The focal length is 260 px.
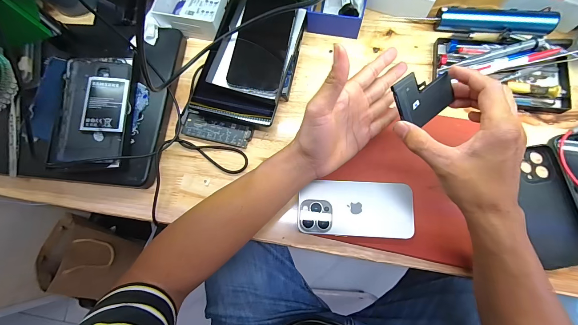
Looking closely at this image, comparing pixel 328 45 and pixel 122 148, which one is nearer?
pixel 122 148

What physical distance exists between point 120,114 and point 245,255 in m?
0.298

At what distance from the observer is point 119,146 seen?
0.352m

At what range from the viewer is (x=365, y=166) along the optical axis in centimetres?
35.1

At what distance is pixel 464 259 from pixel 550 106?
25.6 centimetres

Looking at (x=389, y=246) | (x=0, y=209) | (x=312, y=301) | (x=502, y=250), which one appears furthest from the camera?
(x=0, y=209)

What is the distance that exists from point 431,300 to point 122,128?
56.9cm

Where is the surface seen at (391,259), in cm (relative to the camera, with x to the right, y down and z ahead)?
(12.9, 12.3, 32.7)

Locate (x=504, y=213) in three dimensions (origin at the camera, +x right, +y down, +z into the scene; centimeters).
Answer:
(19.6, 4.6, 23.4)

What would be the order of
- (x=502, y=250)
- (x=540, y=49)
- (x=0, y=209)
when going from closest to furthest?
(x=502, y=250), (x=540, y=49), (x=0, y=209)

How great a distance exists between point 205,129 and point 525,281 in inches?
15.72

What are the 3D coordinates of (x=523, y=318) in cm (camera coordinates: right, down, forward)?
(22.1, 14.6, 24.3)

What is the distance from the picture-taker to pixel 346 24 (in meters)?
0.397

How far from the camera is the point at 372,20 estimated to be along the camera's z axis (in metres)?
0.415

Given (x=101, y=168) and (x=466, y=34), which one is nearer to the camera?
(x=101, y=168)

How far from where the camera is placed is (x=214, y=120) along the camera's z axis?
381mm

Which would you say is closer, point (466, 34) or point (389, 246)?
point (389, 246)

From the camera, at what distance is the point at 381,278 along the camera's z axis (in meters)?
0.948

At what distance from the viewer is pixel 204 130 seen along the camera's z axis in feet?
1.239

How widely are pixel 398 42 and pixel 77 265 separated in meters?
0.874

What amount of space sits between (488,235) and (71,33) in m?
0.619

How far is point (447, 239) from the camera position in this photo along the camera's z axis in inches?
12.41

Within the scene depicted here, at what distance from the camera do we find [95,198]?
1.238 feet
